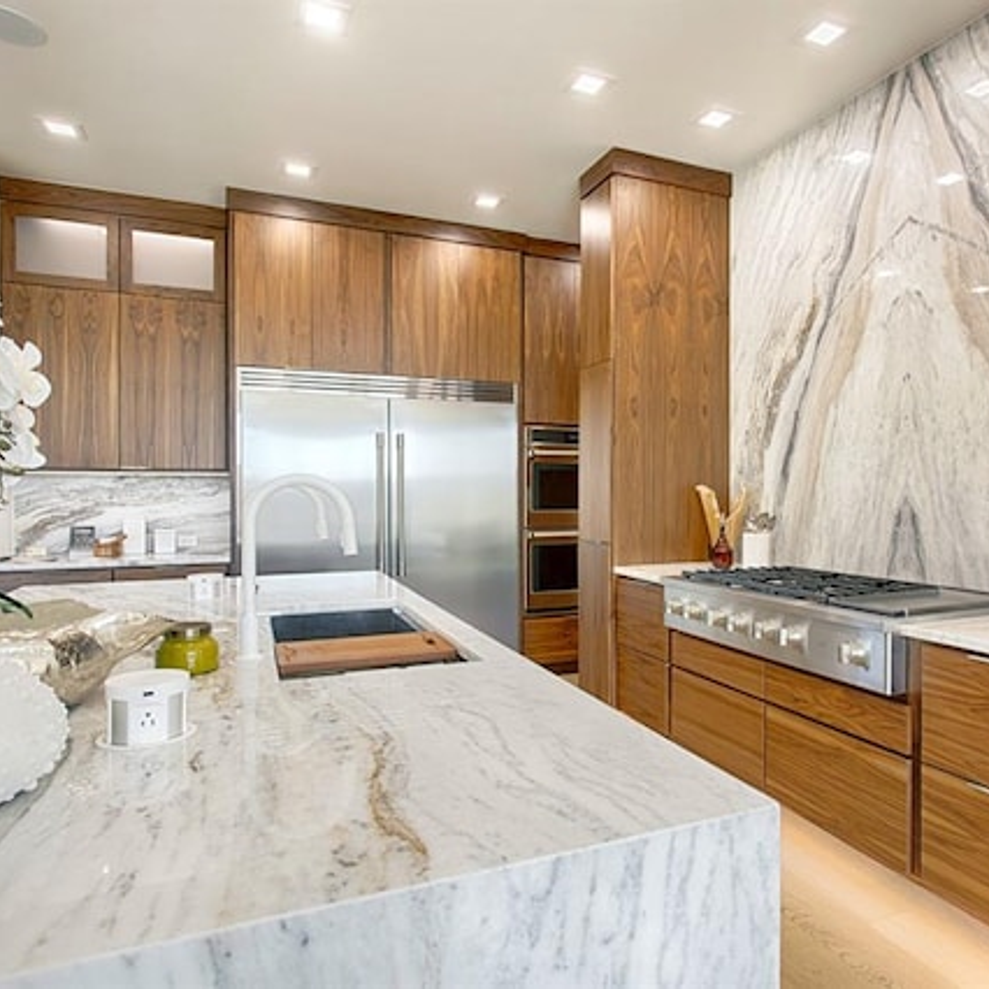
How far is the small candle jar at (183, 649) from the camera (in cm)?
140.4
